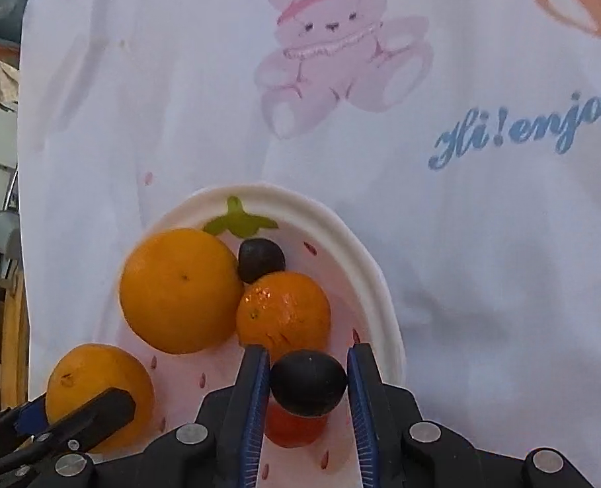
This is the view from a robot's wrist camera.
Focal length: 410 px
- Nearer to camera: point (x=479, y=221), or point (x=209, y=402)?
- Point (x=209, y=402).
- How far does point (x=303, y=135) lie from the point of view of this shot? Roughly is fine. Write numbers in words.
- Twenty-two centimetres.
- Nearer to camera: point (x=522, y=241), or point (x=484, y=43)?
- Point (x=522, y=241).
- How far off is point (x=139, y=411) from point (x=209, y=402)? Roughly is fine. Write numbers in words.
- Eleven centimetres.
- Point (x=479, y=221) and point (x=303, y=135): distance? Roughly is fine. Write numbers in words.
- Eleven centimetres.
